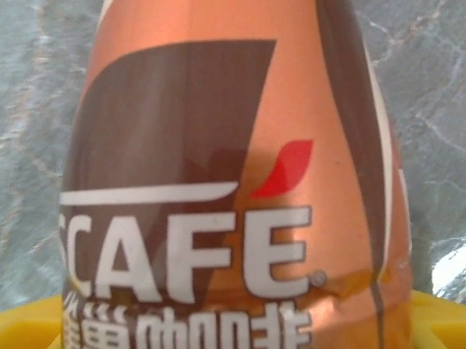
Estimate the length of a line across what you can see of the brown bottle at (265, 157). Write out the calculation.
Actual size: about 5.2 cm
Opposite edges: (68, 157), (398, 157)
Size in pixels = 398 - 68 = 330 px
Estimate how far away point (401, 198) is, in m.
0.061
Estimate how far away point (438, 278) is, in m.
0.096
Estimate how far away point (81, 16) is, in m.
0.104
